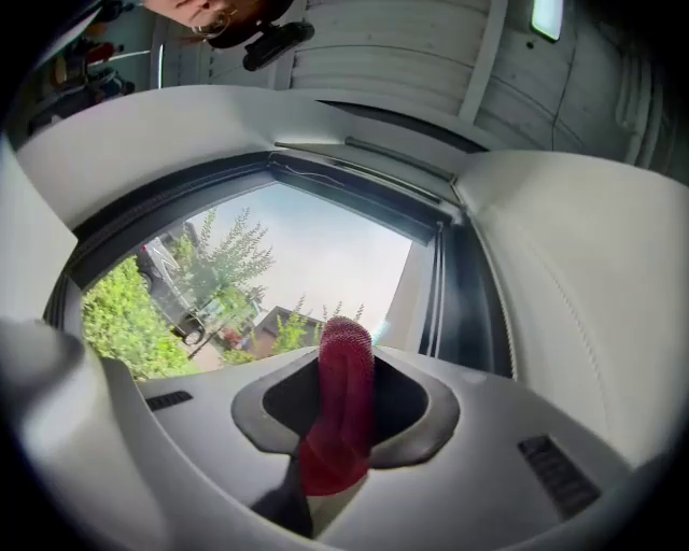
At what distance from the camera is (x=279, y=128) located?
0.501 metres

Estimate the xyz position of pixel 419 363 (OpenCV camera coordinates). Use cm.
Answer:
(3.7, 4.7, 7.3)

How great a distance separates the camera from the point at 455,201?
1.304 feet

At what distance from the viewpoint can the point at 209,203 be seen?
40.0 cm

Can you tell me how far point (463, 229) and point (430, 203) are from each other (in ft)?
0.402

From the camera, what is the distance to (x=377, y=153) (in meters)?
0.918

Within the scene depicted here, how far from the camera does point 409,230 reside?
0.474 m

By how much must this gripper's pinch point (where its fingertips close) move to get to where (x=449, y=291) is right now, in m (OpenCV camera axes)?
(0.163, -0.023, 0.117)

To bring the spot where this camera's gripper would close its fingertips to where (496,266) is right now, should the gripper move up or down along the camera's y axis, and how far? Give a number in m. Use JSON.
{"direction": "up", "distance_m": 0.061}

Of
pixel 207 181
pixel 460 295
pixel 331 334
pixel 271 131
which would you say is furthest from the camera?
pixel 271 131

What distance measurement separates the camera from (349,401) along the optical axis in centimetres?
7.1

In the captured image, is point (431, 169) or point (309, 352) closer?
point (309, 352)

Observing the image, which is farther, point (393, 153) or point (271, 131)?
point (393, 153)

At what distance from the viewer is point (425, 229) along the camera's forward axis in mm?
428

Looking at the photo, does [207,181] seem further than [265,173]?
No

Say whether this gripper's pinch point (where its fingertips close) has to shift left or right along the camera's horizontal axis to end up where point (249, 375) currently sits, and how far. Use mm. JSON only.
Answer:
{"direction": "left", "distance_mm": 35}

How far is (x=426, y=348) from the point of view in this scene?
0.179m

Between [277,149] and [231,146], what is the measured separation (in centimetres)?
20.7

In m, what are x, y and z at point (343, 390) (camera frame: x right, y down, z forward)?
(-0.002, 0.061, 0.073)

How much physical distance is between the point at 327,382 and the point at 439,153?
3.906 feet

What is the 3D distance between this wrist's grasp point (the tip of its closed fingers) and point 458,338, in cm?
15.4

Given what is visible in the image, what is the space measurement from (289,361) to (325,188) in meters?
0.530

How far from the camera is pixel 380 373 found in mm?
79

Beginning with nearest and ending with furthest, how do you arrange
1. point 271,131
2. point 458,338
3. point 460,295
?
point 458,338 → point 460,295 → point 271,131

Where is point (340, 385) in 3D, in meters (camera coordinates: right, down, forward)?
(-0.003, 0.059, 0.073)

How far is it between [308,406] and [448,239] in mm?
407

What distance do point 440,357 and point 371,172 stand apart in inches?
19.93
